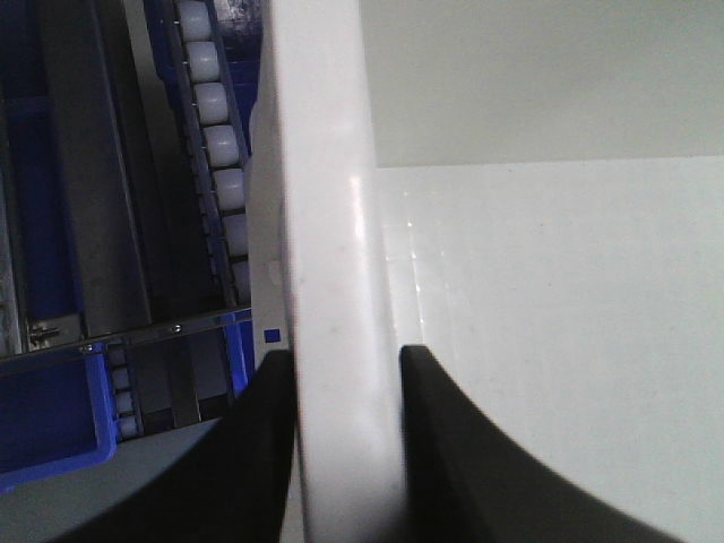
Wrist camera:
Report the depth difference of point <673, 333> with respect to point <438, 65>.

Approx. 104mm

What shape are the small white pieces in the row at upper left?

They look like short, rounded cylinders.

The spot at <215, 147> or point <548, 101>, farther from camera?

The spot at <215, 147>

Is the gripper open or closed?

It's unclear from this view.

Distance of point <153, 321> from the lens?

Approx. 364mm

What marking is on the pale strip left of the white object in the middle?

It has a small, dark blue rectangular mark near its lower end.

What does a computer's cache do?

It keeps frequently used data close at hand so it can be accessed faster.

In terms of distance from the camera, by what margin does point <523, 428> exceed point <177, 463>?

Approx. 234mm

